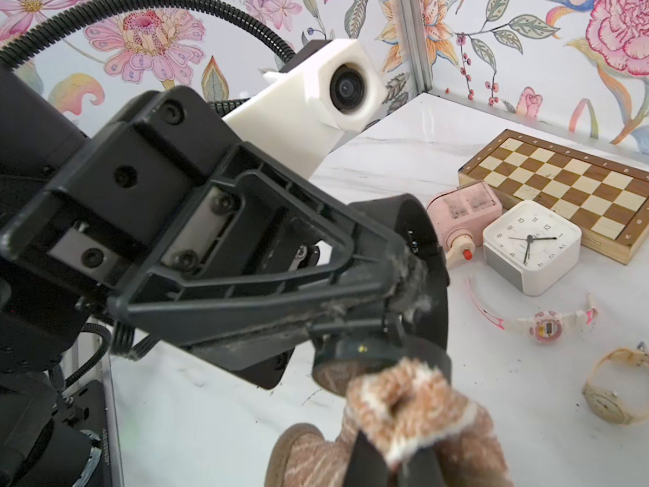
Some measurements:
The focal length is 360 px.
extra depth of the spot at pixel column 409, row 28 over the spot at pixel column 80, row 247: 62.5 centimetres.
true distance the spot at pixel column 409, row 28 to the spot at pixel column 611, row 83: 43.2 centimetres.
d(the spot at pixel column 483, row 72, the spot at pixel column 532, row 153): 26.5 centimetres.
camera depth of the spot at pixel column 214, row 33: 61.5 centimetres.
front-most of the spot at pixel column 483, row 72, the spot at pixel column 532, row 153: The spot at pixel column 532, row 153.
